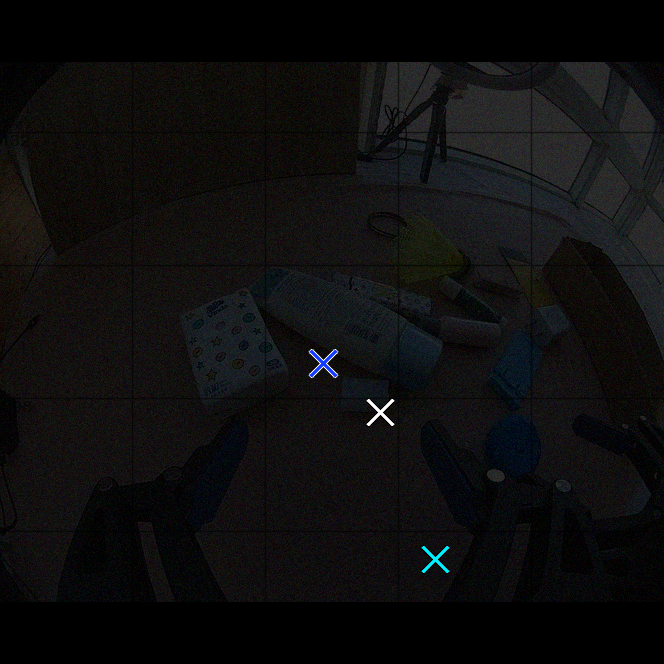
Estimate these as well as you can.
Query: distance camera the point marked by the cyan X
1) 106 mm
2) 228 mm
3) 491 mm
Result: 1) 106 mm
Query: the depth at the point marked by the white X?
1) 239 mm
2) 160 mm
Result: 2) 160 mm
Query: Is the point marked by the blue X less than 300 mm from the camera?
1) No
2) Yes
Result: 2) Yes
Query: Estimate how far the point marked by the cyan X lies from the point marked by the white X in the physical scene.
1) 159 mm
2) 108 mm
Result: 2) 108 mm
